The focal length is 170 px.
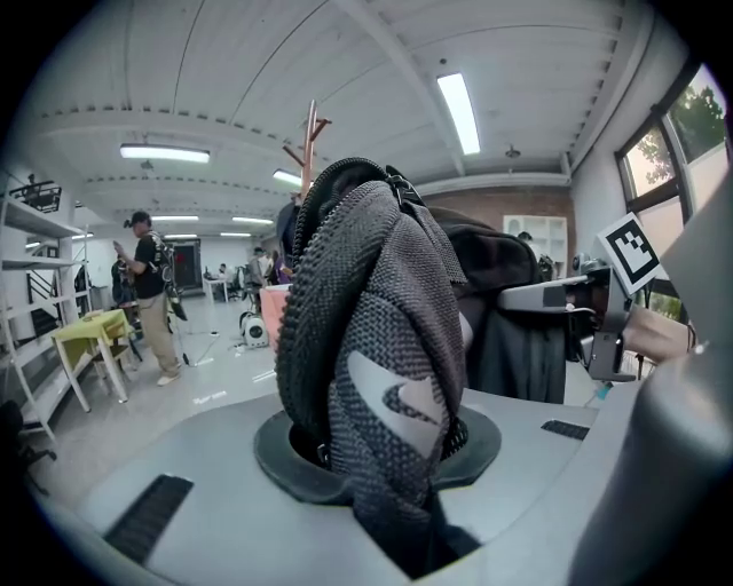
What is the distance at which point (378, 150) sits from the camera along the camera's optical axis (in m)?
2.244

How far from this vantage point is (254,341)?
6.869 feet

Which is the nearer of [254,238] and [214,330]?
[214,330]

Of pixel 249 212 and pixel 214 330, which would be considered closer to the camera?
pixel 214 330

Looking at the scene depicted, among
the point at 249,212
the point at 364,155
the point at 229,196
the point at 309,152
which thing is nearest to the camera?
the point at 309,152

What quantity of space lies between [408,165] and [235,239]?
508.1cm

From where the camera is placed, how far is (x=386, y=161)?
2.574 m

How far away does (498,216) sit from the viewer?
95.48 inches

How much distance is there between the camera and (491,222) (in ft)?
8.296

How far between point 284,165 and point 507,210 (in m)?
3.911

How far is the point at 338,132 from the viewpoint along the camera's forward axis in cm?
179.9

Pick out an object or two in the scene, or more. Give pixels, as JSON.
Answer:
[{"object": "padded strap", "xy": [384, 379]}]

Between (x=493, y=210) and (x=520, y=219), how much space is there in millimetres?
504

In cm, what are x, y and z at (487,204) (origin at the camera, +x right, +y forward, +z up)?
(209.1, 250.8, 155.9)

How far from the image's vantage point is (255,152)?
178.2cm

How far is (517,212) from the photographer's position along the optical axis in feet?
7.197

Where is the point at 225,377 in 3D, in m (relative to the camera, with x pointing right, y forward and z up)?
(-1.522, 1.416, -0.900)

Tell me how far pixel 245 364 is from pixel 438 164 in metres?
4.159
